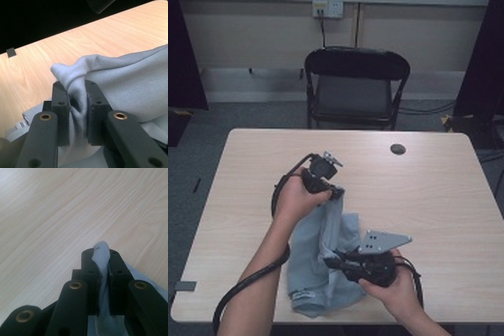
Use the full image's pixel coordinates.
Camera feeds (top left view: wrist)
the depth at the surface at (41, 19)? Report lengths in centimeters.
approx. 124.5 centimeters

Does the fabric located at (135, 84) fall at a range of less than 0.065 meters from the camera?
nope

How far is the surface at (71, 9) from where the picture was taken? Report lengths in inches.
approx. 51.6 inches

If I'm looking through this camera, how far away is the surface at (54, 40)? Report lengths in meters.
approx. 0.404 meters

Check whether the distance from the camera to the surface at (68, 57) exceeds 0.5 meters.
nope

